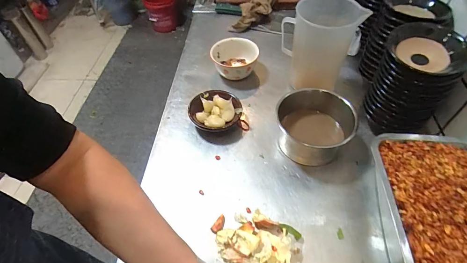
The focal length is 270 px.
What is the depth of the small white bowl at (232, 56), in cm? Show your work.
Edges: (209, 54), (259, 54)
Physical span ≈ 13.2 cm
Span in pixels = 259 - 209 = 50 px
Depth = focal length · physical span / span in pixels = 270 · 13.2 / 50 = 71.3 cm
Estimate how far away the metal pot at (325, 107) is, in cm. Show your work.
Edges: (277, 123), (358, 123)
Physical span ≈ 16.9 cm
Span in pixels = 358 - 277 = 81 px
Depth = focal length · physical span / span in pixels = 270 · 16.9 / 81 = 56.3 cm
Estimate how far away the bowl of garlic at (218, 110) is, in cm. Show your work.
Edges: (187, 110), (242, 110)
Physical span ≈ 12.7 cm
Span in pixels = 242 - 187 = 55 px
Depth = focal length · physical span / span in pixels = 270 · 12.7 / 55 = 62.3 cm
